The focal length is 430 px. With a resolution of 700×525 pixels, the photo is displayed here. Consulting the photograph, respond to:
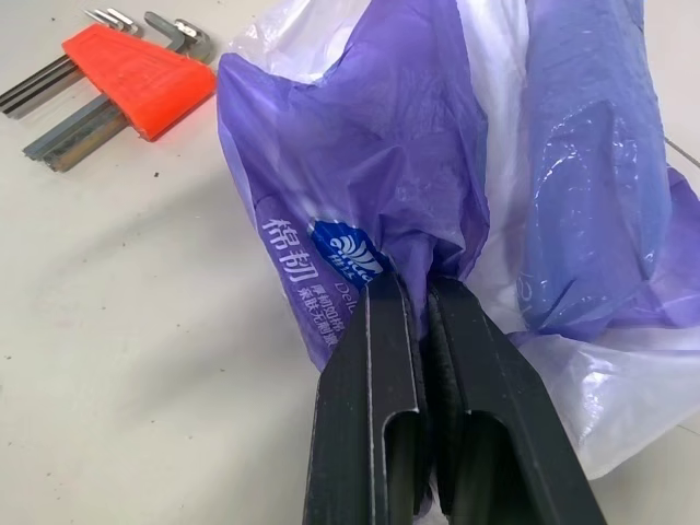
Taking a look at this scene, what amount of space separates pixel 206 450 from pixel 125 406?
0.90 inches

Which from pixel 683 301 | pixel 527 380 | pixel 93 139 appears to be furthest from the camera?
pixel 93 139

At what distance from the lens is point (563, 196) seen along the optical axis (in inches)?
3.42

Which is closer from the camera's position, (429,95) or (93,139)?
(429,95)

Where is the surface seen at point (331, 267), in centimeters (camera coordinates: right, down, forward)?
(-0.3, 0.1, 10.2)

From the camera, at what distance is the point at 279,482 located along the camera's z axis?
10.0cm

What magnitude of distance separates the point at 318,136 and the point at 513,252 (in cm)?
5.3

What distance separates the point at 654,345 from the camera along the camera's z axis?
0.088m

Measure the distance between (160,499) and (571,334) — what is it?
9.7 cm

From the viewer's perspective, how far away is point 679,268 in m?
0.096

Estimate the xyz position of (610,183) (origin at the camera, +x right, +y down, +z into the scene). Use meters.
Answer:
(0.053, -0.016, 0.085)

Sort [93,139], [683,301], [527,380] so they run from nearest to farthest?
1. [527,380]
2. [683,301]
3. [93,139]

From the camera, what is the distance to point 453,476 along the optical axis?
0.063m

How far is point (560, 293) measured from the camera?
3.35 inches

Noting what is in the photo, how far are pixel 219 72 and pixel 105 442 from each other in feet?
0.331

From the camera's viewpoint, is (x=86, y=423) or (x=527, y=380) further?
(x=86, y=423)

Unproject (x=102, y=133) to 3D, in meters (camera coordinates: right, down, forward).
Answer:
(-0.078, -0.041, 0.138)

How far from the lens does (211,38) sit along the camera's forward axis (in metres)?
0.158

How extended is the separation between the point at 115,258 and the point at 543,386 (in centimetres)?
11.2

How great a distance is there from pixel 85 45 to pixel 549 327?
17.0 cm

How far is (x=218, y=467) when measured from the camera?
0.329 feet

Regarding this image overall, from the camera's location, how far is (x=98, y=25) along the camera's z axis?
15.6 centimetres
